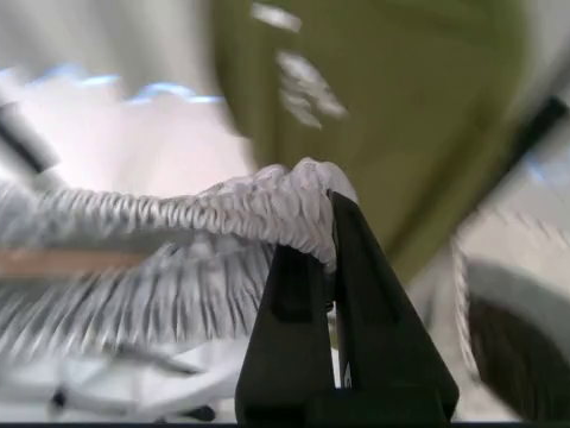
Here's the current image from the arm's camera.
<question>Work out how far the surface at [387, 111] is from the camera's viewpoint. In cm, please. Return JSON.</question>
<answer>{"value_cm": 27.7}</answer>
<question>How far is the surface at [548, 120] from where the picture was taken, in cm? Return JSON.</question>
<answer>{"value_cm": 39.1}</answer>
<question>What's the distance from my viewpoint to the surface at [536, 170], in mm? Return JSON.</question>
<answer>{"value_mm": 1256}</answer>
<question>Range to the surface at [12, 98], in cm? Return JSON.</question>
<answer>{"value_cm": 137.7}</answer>
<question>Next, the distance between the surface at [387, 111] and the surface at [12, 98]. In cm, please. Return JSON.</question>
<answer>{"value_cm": 156.7}</answer>
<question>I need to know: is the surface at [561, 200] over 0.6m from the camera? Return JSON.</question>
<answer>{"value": true}</answer>
